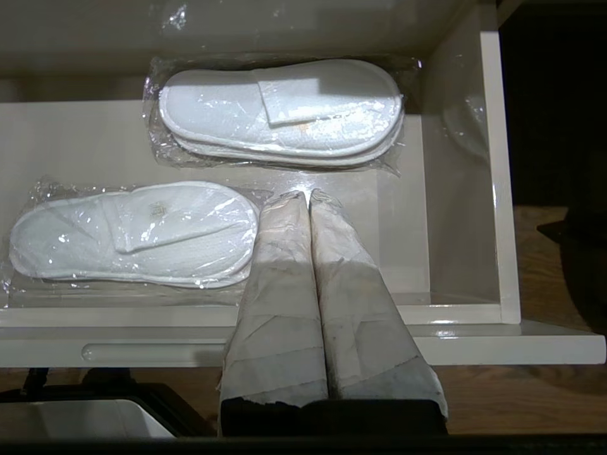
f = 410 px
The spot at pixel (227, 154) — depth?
Roughly 0.44 meters
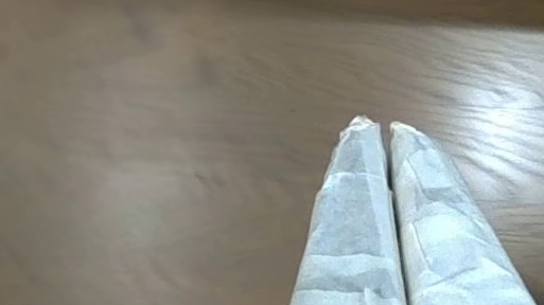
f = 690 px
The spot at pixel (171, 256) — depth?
Roughly 0.98 meters
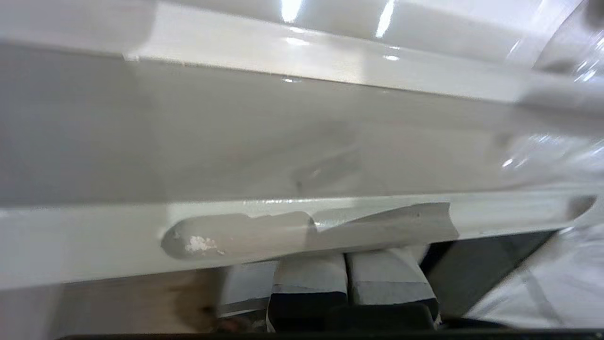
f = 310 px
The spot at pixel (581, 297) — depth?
Roughly 0.79 meters
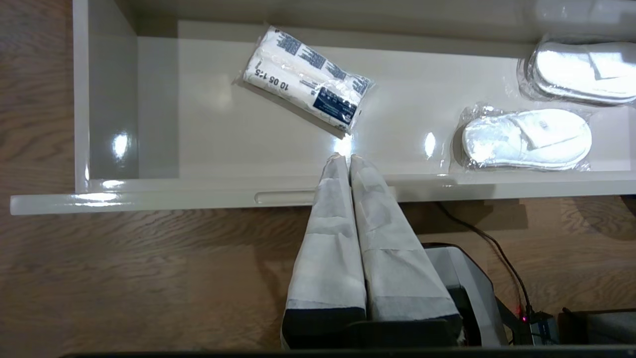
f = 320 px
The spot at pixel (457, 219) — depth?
Roughly 1.03 meters
